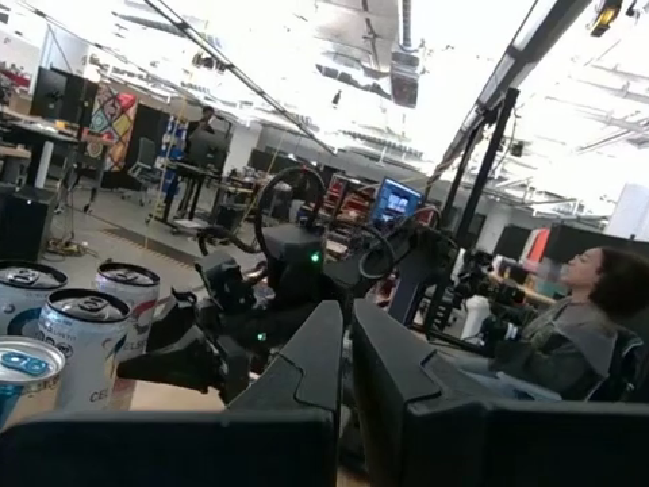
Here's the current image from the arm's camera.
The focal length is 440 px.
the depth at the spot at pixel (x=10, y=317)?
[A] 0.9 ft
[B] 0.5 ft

A

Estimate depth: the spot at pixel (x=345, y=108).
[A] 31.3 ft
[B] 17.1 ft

B

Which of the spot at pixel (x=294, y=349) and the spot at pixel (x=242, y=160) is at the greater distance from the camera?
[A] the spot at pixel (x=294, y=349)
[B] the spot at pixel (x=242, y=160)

B

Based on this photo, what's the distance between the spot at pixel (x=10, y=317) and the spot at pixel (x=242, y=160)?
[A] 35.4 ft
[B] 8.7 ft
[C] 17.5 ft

C

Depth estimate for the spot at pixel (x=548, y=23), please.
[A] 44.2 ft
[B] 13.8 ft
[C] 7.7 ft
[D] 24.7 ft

C

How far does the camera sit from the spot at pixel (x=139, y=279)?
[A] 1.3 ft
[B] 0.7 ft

A

